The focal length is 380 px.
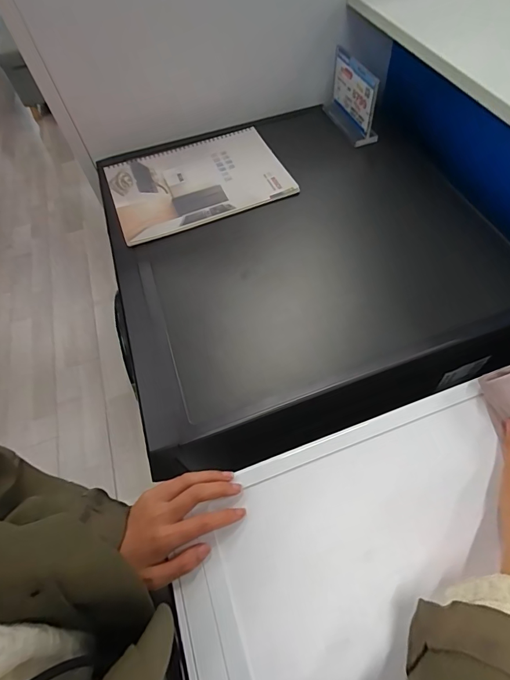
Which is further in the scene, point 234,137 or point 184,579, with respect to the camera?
point 234,137

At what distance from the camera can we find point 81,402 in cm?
164.2

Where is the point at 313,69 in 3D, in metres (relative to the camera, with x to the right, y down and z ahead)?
(0.126, -0.588, 0.780)

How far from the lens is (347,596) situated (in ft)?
1.141

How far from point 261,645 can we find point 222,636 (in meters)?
0.035

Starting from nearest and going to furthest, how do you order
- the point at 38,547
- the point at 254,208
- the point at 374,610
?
the point at 38,547, the point at 374,610, the point at 254,208

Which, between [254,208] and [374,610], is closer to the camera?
[374,610]

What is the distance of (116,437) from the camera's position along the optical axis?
1555mm

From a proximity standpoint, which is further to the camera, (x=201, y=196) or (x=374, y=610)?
(x=201, y=196)

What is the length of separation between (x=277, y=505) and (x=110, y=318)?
5.658 feet

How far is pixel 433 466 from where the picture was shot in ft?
1.291

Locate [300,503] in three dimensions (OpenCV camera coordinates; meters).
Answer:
(0.046, 0.162, 0.388)

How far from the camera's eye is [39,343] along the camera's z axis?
194.8 centimetres

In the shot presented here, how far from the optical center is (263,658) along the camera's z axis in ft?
1.095

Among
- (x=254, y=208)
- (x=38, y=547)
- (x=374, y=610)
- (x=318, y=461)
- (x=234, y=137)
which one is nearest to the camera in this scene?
(x=38, y=547)

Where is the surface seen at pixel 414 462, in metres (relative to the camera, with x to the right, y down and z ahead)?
(0.168, 0.127, 0.397)

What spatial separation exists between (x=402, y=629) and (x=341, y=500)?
4.26 inches

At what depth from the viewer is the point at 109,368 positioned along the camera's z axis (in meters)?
1.728

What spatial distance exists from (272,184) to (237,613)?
590mm

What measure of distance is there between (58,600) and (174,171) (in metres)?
0.625

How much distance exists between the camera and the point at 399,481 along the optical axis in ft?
1.278

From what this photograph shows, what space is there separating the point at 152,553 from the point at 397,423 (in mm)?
276

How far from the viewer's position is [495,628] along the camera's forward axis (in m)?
0.251
